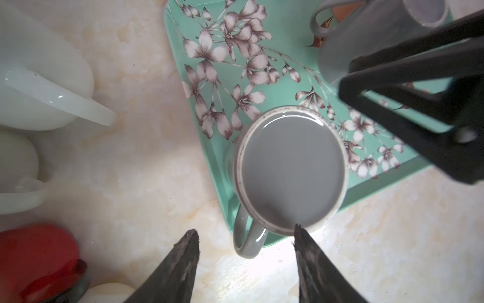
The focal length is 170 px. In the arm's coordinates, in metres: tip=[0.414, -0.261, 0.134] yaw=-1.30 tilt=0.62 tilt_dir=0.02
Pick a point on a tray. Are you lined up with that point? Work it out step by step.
Tray: at (266, 55)
Going straight down, the gripper lands at: (236, 222)
Gap right in the image ≈ 0.049 m
Gap up in the image ≈ 0.181 m
Image right, in the arm's axes = (cos(yaw), sin(yaw)) = (cos(-1.30), sin(-1.30)) = (0.267, -0.964)
Image up, in the arm's axes = (-sin(yaw), cos(yaw)) = (0.964, 0.267)
Move = gap right × image right + gap up × image up = 0.049 × (0.267, -0.964) + 0.181 × (0.964, 0.267) = (0.188, 0.001) m
New position = tip + move = (0.414, -0.261) + (0.188, 0.001) = (0.602, -0.260) m
Distance to move = √(0.188² + 0.001²) = 0.188 m
Lined up (within 0.02 m)? 0.188 ≥ 0.02, so no
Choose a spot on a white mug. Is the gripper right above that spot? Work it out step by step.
White mug: at (46, 74)
Going straight down, the gripper lands at: (236, 222)
Gap right in the image ≈ -0.147 m
Gap up in the image ≈ 0.105 m
Image right, in the arm's axes = (cos(yaw), sin(yaw)) = (cos(-1.30), sin(-1.30)) = (0.267, -0.964)
Image up, in the arm's axes = (-sin(yaw), cos(yaw)) = (0.964, 0.267)
Move = gap right × image right + gap up × image up = -0.147 × (0.267, -0.964) + 0.105 × (0.964, 0.267) = (0.062, 0.170) m
New position = tip + move = (0.414, -0.261) + (0.062, 0.170) = (0.476, -0.091) m
Distance to move = √(0.062² + 0.170²) = 0.181 m
Lined up (within 0.02 m)? 0.181 ≥ 0.02, so no
